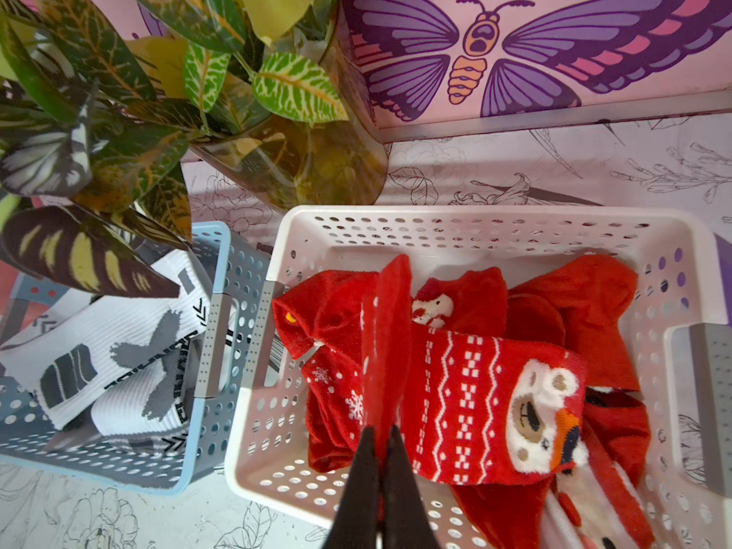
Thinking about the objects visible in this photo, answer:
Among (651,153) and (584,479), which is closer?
(584,479)

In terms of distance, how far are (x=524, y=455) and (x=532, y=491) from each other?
2.5 centimetres

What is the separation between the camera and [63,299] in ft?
1.06

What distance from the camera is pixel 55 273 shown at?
123 millimetres

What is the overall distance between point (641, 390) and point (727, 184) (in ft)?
0.59

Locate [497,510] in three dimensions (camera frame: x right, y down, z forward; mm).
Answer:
(84, 140, 195)

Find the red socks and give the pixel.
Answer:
[465, 398]

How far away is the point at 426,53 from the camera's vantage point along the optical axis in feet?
0.97

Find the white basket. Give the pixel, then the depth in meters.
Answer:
(469, 228), 0.239 meters

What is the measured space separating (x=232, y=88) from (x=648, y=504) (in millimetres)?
346

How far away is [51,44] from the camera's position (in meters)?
0.17

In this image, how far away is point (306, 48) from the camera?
191 mm

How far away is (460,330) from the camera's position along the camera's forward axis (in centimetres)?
21.1

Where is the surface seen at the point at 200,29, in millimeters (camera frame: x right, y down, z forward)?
(-74, -103, 140)

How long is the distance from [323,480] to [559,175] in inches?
12.69

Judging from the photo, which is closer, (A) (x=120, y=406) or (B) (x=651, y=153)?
(B) (x=651, y=153)

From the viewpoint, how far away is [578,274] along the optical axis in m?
0.22

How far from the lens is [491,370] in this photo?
0.620ft

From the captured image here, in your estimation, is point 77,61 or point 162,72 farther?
point 162,72
